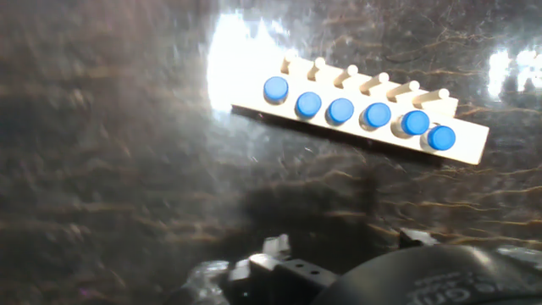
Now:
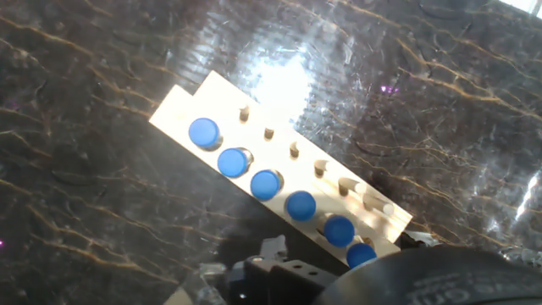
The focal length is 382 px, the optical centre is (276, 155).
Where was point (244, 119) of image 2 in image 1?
[287, 76]
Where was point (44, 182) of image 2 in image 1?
[143, 196]
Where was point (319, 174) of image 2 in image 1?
[368, 96]
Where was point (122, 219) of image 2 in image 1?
[219, 200]
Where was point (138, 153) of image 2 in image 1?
[210, 141]
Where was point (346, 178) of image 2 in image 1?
[392, 89]
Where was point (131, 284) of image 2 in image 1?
[248, 250]
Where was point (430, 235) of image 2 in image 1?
[477, 110]
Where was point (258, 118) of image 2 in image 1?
[298, 70]
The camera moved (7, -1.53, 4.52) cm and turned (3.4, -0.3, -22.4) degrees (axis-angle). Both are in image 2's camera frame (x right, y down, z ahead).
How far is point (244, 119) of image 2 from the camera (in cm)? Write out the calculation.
In image 1: (287, 76)
Lens distortion: small
Corrected for the turn = (287, 76) rotated by (-3.4, 0.3, 22.4) degrees = (313, 109)
Disparity in x = 313 - 244 = 69 px
Pixels from centre = 313 - 276 = 37 px
Depth = (focal length · move right - pixels from centre · move ahead) / disparity = (382 · 7 - 37 · 4.52) / 69 = (2674 - 167.24) / 69 = 2506.76 / 69 = 36.3 cm
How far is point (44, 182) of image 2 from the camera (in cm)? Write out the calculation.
In image 1: (143, 196)
Lens distortion: small
Corrected for the turn = (143, 196) rotated by (-3.4, 0.3, 22.4) degrees = (135, 165)
Disparity in x = 135 - 44 = 91 px
Pixels from centre = 135 - 276 = -141 px
Depth = (focal length · move right - pixels from centre · move ahead) / disparity = (382 · 7 - (-141) · 4.52) / 91 = (2674 - (-637.32)) / 91 = 3311.32 / 91 = 36.4 cm
